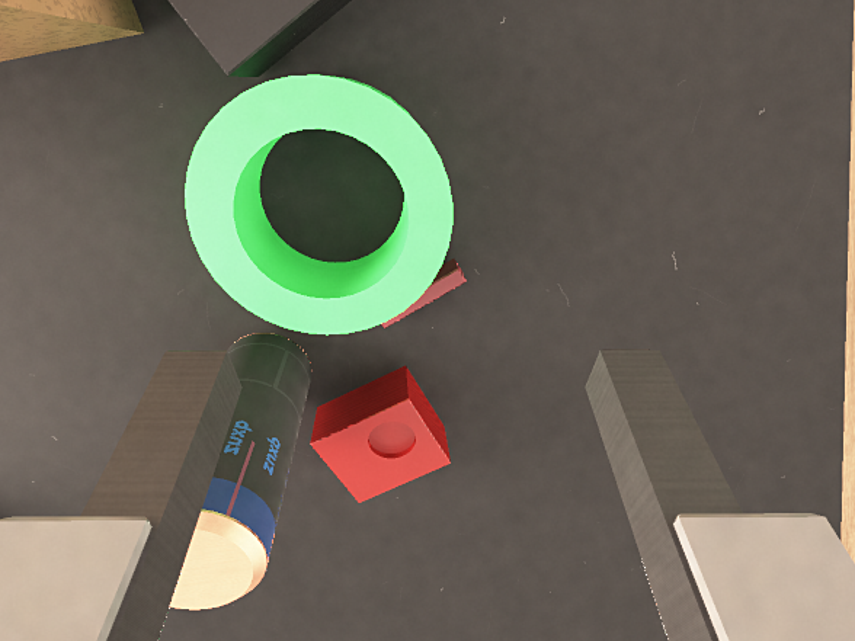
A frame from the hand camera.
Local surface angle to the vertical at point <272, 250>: 0 deg
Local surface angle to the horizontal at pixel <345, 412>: 90 deg
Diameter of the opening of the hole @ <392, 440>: 1.1in
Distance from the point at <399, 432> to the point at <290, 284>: 4.6in
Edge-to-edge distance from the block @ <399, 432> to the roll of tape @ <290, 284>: 2.3in
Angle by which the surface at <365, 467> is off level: 0 deg
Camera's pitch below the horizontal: 62 deg
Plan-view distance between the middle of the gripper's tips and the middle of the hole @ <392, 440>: 5.4in
